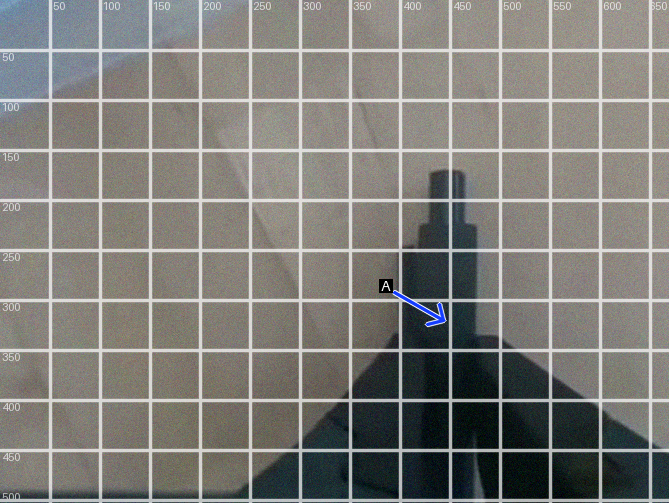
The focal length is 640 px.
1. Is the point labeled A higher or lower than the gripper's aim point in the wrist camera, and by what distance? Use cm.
1.4 up
